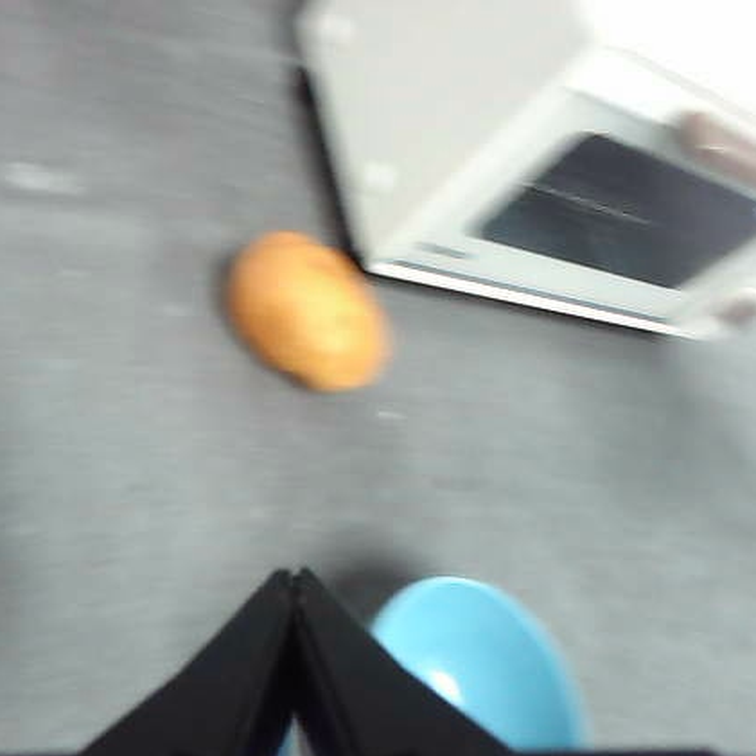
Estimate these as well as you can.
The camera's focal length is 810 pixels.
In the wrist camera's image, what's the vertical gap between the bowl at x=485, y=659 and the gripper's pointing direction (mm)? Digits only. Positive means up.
-171
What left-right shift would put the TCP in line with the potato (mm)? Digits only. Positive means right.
+7
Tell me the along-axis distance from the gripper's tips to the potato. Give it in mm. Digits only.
305
